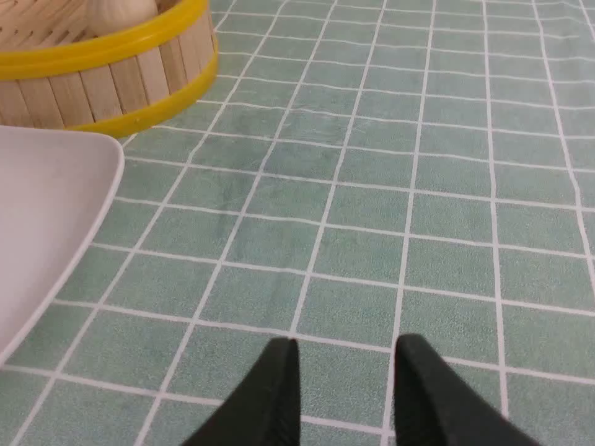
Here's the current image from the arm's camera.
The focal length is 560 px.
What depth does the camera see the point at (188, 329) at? 259 mm
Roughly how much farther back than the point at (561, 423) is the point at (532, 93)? 193 mm
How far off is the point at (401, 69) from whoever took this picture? 443 mm
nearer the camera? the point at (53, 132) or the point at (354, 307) The point at (354, 307)
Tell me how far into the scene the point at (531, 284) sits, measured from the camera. 277 mm
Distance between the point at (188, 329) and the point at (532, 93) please 309 mm
